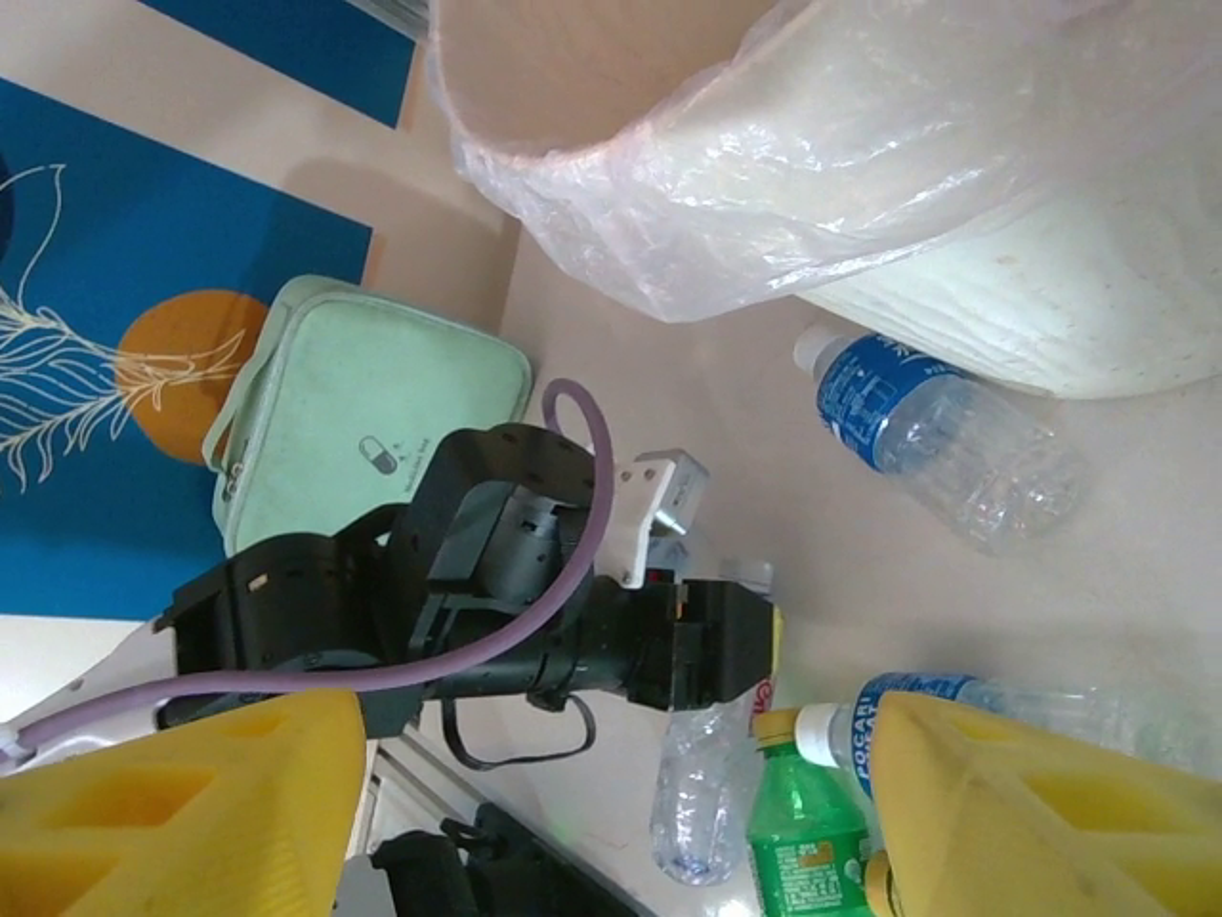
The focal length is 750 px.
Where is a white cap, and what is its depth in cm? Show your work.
Pixel: (812, 730)
Endpoints: (814, 763), (817, 704)
Size in pixels = √((817 − 814)² + (763 − 704)²) = 59 px
Physical size ≈ 2.9 cm
Distance from the camera = focal length × physical size ÷ size in pixels = 750 × 2.9 ÷ 59 = 36.9 cm
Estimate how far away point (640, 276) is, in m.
0.19
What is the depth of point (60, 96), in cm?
59.7
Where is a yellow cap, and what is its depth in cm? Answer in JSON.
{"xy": [770, 726], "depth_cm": 39.5}
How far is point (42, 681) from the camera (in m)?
0.61
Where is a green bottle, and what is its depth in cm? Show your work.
Pixel: (808, 831)
Endpoints: (753, 813), (862, 813)
Size in pixels = 862 − 753 = 109 px
Physical size ≈ 5.3 cm
Distance from the camera = focal length × physical size ÷ size in pixels = 750 × 5.3 ÷ 109 = 36.5 cm
